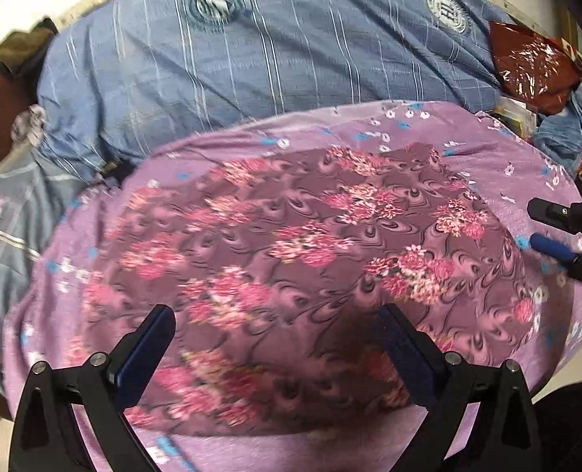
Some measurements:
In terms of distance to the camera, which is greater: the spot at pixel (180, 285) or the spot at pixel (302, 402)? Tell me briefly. The spot at pixel (180, 285), I'd say.
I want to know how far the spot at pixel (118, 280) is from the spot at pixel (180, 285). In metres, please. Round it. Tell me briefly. About 0.07 m, straight-line.
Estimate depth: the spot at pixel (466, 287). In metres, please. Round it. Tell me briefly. That's 0.16 m.
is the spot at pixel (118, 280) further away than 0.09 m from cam yes
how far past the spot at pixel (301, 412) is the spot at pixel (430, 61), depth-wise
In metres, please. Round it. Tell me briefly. Something like 0.24 m.
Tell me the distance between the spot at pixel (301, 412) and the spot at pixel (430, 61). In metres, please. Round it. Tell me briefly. The distance is about 0.62 m.
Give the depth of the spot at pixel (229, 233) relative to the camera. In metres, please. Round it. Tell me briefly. Its depth is about 0.23 m.
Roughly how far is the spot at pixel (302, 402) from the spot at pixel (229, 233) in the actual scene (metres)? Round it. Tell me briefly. They're about 0.16 m apart.
